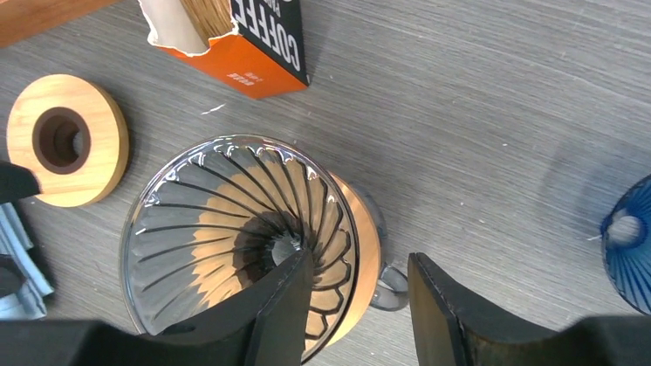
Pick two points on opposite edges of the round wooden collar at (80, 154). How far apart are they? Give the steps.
Real span ≈ 12.2 cm
Edge pixels: (29, 86), (108, 192)
Apparent span = sqrt((108 - 29)^2 + (192 - 86)^2) = 132 px
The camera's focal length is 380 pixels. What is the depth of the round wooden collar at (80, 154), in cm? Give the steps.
Depth = focal length * real span / apparent span = 380 * 12.2 / 132 = 35.1 cm
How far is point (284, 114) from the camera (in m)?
0.331
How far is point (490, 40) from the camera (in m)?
0.298
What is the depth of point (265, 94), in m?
0.321
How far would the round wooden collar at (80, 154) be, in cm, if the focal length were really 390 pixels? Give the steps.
Depth = focal length * real span / apparent span = 390 * 12.2 / 132 = 36.0 cm
